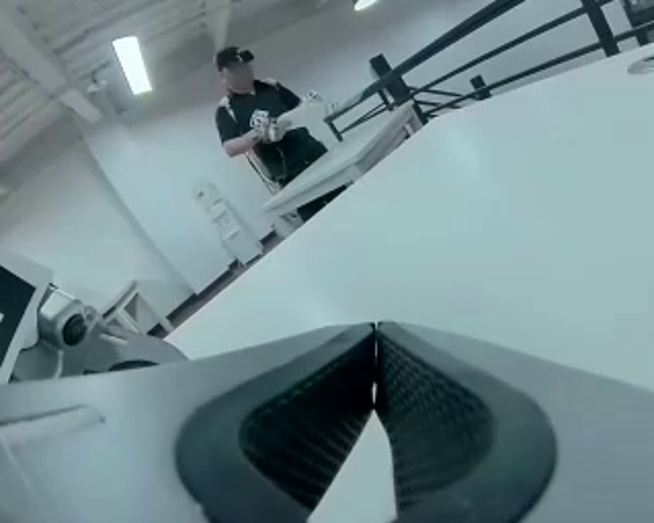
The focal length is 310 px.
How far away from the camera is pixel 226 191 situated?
13.621 ft

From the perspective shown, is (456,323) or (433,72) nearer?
(456,323)

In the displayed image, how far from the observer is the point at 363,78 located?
4.33 metres

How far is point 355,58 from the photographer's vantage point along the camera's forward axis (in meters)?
4.22

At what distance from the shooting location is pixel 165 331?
4105 mm

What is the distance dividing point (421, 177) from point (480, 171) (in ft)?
0.38

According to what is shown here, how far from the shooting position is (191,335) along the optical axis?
0.48m

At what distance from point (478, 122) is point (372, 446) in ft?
1.55

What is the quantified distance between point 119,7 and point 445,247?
11.852 feet

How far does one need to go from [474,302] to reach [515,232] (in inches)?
2.51

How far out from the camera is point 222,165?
4062 mm

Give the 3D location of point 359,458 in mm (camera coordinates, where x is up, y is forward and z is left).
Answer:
(-104, 160, -14)

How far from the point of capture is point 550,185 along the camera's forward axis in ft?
0.65

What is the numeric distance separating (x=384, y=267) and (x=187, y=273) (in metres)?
4.31

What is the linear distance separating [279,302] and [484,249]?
0.25m

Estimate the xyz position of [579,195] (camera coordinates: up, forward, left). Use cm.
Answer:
(3.6, 16.8, -17.3)

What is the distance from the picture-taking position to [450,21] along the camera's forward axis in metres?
4.65

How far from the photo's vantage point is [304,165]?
1.71 meters

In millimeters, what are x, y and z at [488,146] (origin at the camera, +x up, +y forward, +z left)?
(137, 333, -202)

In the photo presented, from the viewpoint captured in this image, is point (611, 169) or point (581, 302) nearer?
point (581, 302)

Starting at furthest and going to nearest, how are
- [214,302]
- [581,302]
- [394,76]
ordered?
[394,76], [214,302], [581,302]

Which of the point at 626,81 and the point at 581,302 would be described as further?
the point at 626,81

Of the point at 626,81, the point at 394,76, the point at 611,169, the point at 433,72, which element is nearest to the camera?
the point at 611,169
